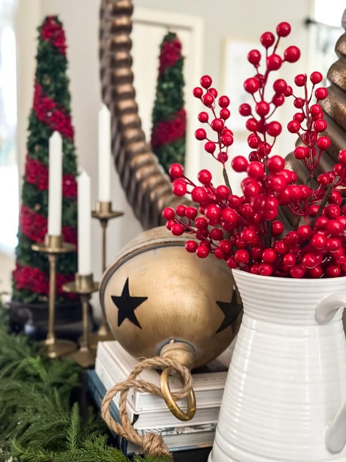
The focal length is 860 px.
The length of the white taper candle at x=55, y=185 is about 19.1 cm.
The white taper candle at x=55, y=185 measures 2.4 cm across.
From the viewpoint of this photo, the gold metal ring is 109.0 cm away.
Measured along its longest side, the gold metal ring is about 6.9 cm.
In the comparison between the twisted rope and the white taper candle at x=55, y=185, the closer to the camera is the twisted rope.
